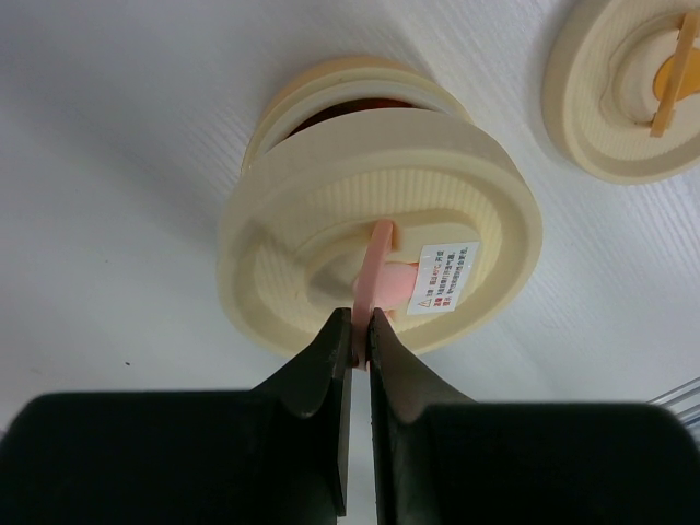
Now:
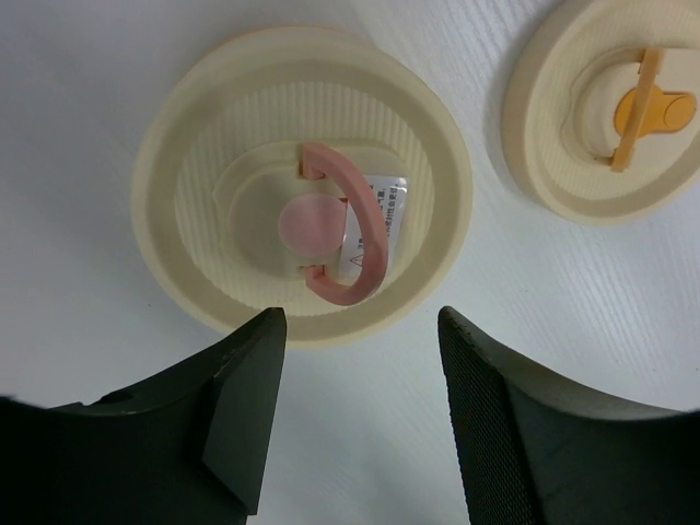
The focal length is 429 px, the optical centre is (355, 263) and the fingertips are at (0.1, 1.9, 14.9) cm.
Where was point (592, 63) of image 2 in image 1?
[630, 35]
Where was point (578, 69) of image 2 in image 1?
[615, 43]
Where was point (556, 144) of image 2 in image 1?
[595, 115]
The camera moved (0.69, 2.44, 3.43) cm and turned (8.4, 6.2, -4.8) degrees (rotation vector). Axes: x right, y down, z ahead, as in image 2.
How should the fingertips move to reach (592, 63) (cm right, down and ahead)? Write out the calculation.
Match in image 1: (630, 35)
Lens distortion: small
Corrected for the turn = (630, 35) rotated by (-8.4, -6.2, 4.8) degrees = (568, 140)
Parallax in y = 140 - 63 = 77 px
Pixels from centre = 140 - 263 = -123 px
Depth = (focal length * move down - pixels from centre * move ahead) / parallax = (429 * 2.44 - (-123) * 3.43) / 77 = (1046.76 - (-421.89)) / 77 = 1468.65 / 77 = 19.1 cm
Right of the camera: about 10.7 cm
Down from the camera: about -9.0 cm
Offset = (right, down, depth) - fingertips = (10.7, -9.0, 19.1) - (0.1, 1.9, 14.9) = (10.6, -10.9, 4.2) cm
Between the fingers? no
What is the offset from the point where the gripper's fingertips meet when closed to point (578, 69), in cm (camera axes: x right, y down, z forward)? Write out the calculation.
Match in image 1: (615, 43)
Lens distortion: small
Corrected for the turn = (615, 43) rotated by (-8.4, -6.2, 4.8) degrees = (556, 145)
Parallax in y = 145 - 69 = 76 px
Pixels from centre = 145 - 263 = -118 px
Depth = (focal length * move down - pixels from centre * move ahead) / parallax = (429 * 2.44 - (-118) * 3.43) / 76 = (1046.76 - (-404.74)) / 76 = 1451.5 / 76 = 19.1 cm
Right of the camera: about 10.0 cm
Down from the camera: about -8.8 cm
Offset = (right, down, depth) - fingertips = (10.0, -8.8, 19.1) - (0.1, 1.9, 14.9) = (9.9, -10.7, 4.2) cm
Between the fingers? no
